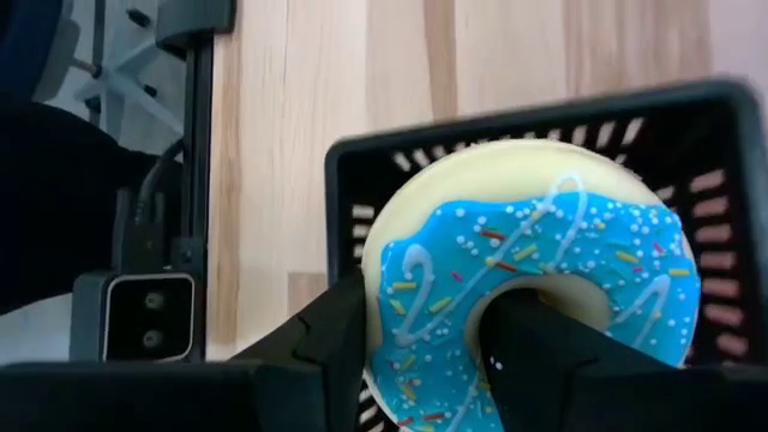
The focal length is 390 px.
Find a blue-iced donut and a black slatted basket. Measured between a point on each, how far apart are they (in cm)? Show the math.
Blue-iced donut: at (582, 238), depth ~ 7.8 cm
Black slatted basket: at (678, 132), depth ~ 10.5 cm
Gap in the image plane ~ 4.9 cm
Depth gap = 10.5 - 7.8 = 2.7 cm
Straight-line distance = sqrt(gap in the image plane**2 + depth gap**2) = sqrt(4.9**2 + 2.7**2) = 5.6 cm
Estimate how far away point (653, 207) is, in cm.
7.9
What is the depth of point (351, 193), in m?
0.131
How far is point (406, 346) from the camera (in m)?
0.084
